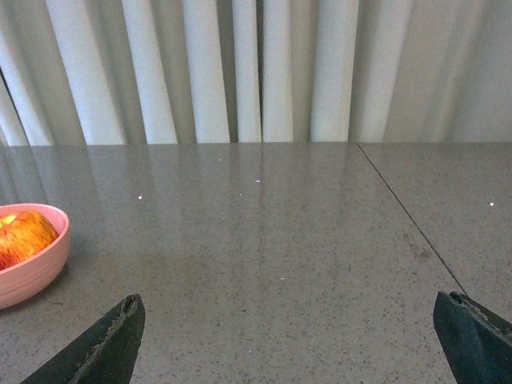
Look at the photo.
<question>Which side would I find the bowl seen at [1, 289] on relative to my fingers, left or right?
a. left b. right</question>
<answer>a</answer>
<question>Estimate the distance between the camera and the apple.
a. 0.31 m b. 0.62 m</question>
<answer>a</answer>
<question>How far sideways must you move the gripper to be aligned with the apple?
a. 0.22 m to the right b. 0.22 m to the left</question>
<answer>b</answer>
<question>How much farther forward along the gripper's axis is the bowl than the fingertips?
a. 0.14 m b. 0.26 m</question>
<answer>a</answer>
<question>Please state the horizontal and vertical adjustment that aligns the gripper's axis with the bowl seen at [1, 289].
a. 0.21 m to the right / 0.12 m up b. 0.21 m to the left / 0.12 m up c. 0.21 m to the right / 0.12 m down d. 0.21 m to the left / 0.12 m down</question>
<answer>d</answer>
